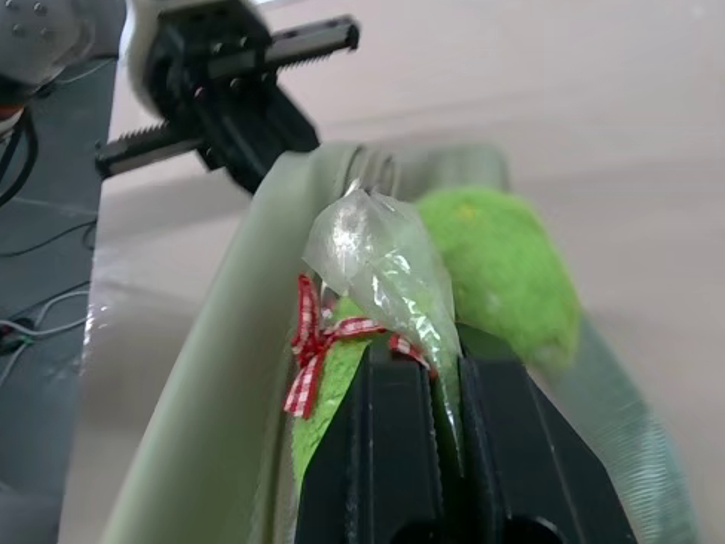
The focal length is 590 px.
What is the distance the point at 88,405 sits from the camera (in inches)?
12.80

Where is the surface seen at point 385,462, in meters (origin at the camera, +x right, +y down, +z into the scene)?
(0.002, 0.020, 0.062)

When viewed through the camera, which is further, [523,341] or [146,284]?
[146,284]

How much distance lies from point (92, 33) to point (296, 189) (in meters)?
0.19

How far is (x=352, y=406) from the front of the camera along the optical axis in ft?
0.24

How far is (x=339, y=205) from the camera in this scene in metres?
0.11

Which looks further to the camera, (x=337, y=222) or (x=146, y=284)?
(x=146, y=284)

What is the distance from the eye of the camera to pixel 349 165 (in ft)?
0.58

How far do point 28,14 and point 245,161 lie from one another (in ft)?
0.47

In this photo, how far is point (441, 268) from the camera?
93 mm

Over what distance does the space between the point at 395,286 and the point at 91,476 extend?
268 millimetres

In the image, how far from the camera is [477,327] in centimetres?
9.9

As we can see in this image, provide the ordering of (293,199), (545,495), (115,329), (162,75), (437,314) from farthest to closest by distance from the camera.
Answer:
(115,329) → (162,75) → (293,199) → (437,314) → (545,495)

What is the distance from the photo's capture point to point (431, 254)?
3.69 inches

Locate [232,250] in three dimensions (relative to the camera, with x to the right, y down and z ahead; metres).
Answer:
(-0.031, -0.005, 0.141)

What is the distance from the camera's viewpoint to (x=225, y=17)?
9.13 inches

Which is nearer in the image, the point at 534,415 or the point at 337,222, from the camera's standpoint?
the point at 534,415

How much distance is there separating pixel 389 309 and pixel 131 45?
0.19 metres

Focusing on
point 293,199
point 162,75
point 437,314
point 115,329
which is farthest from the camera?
point 115,329

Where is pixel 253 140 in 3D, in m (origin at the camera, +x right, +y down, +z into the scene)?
(-0.040, -0.048, 0.215)

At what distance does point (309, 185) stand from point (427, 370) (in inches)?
3.84

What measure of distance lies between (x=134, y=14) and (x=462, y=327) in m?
0.20

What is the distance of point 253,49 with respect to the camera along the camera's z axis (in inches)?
8.94
